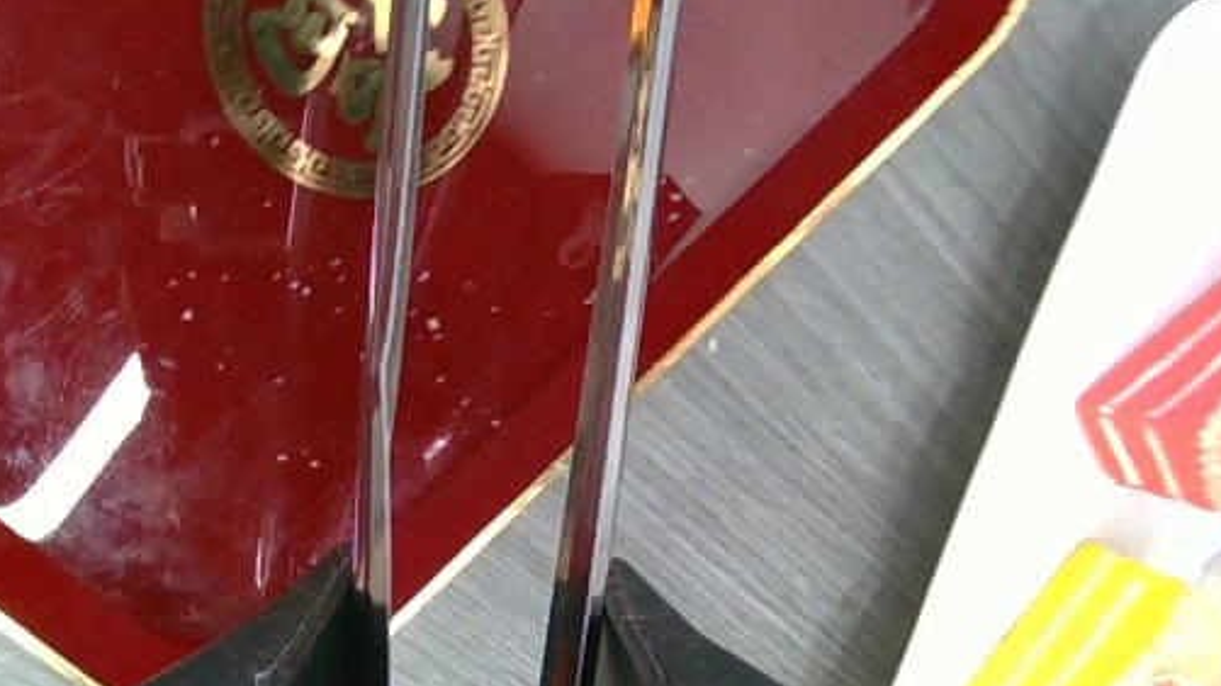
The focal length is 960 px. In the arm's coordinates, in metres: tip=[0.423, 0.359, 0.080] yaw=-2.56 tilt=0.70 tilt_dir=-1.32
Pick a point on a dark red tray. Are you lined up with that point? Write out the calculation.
Dark red tray: at (57, 181)
Spot straight below the gripper: (415, 491)
Offset right in the image ~ -0.064 m
Offset up in the image ~ 0.060 m
Image right, in the arm's axes = (cos(yaw), sin(yaw)) = (cos(-2.56), sin(-2.56)) = (-0.836, -0.549)
Image up, in the arm's axes = (-sin(yaw), cos(yaw)) = (0.549, -0.836)
Move = offset right * image right + offset up * image up = -0.064 * (-0.836, -0.549) + 0.060 * (0.549, -0.836) = (0.086, -0.015) m
New position = tip + move = (0.423, 0.359) + (0.086, -0.015) = (0.509, 0.344) m
Distance to move = sqrt(0.086**2 + (-0.015)**2) = 0.087 m
Lined up (within 0.02 m)? 0.087 >= 0.02, so no
